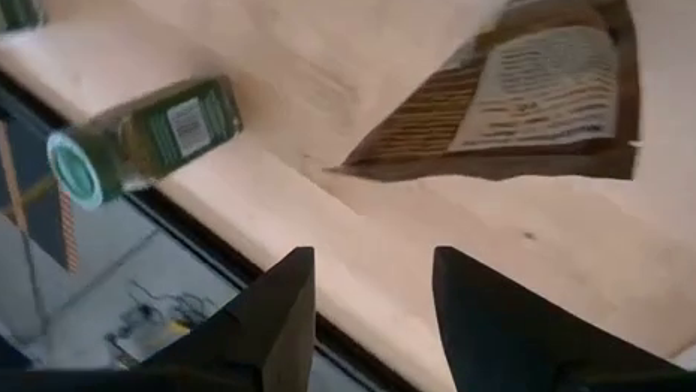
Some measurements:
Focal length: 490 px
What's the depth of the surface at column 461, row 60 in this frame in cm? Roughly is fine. 17 cm
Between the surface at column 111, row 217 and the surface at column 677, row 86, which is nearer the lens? The surface at column 677, row 86
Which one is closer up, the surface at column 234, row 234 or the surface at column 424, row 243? The surface at column 424, row 243
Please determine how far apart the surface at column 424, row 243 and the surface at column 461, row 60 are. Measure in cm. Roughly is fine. 14 cm
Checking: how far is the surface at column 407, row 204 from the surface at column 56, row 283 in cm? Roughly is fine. 362 cm
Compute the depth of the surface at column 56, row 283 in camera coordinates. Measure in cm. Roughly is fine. 323 cm
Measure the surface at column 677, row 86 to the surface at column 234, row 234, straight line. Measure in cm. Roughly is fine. 31 cm
